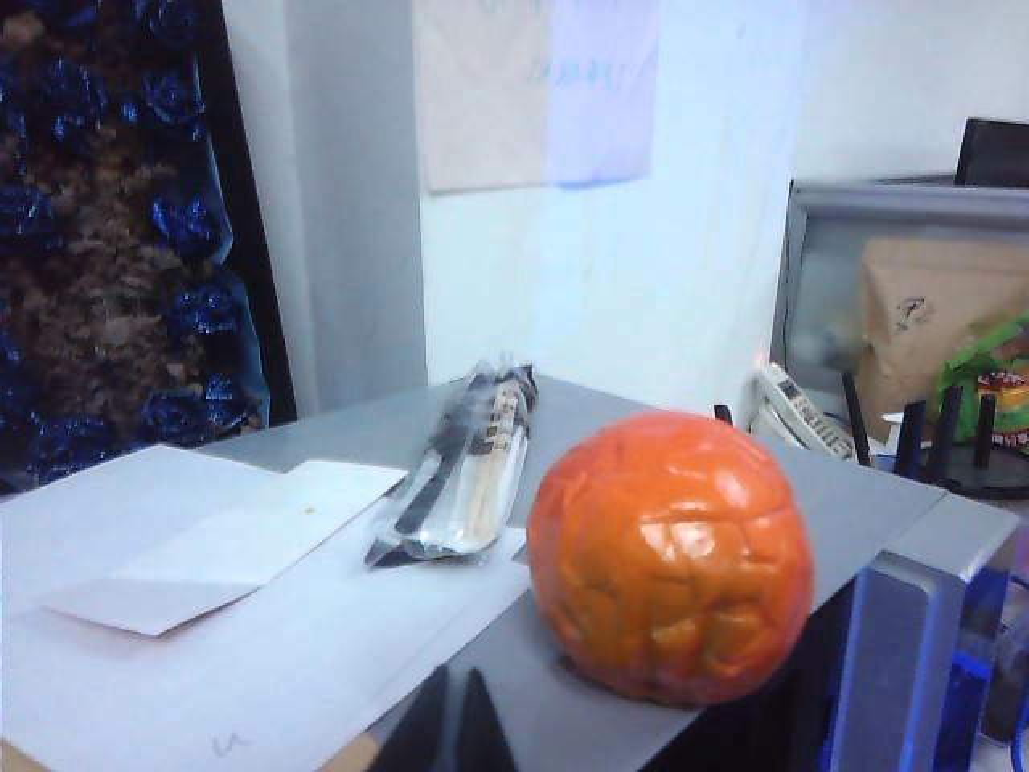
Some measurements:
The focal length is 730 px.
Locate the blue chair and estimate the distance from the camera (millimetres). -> blue chair not found
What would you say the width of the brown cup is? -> can't see any brown cup
